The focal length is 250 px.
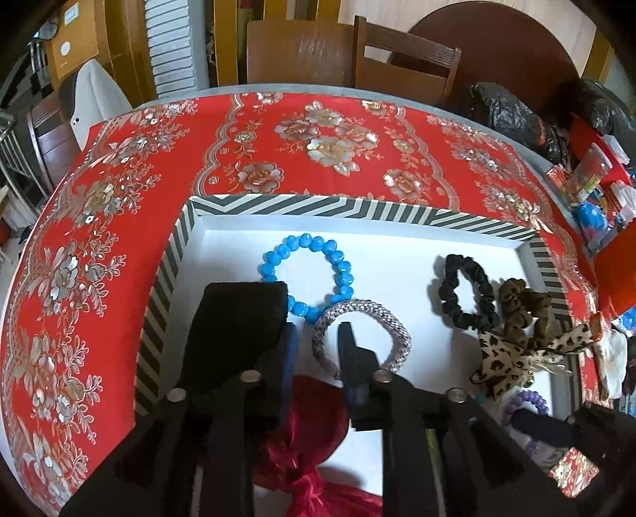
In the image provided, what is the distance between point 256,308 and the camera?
118 millimetres

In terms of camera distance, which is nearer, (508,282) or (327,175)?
(508,282)

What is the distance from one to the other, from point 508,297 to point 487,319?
0.048 m

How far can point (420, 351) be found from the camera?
0.148 m

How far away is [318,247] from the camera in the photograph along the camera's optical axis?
0.174 metres

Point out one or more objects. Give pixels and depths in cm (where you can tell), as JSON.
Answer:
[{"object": "silver bracelet", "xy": [361, 332]}, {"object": "striped tray", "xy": [318, 207], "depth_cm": 16.4}, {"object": "blue bead bracelet", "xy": [306, 274]}]

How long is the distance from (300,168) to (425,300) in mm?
169

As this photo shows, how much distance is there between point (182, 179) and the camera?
210mm

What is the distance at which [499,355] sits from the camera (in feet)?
0.398

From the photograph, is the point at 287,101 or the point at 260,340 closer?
the point at 260,340

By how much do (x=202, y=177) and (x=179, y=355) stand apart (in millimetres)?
170

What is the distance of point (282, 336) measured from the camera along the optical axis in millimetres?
108

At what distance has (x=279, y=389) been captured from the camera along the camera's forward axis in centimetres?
7.5

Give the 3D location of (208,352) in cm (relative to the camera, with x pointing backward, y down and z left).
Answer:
(-10.1, 4.0, 5.1)

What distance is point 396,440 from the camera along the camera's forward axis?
0.051m

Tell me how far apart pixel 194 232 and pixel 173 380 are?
0.101m

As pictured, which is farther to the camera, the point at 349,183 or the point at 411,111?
the point at 411,111

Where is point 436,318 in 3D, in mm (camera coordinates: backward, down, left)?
(-161, 37, -86)
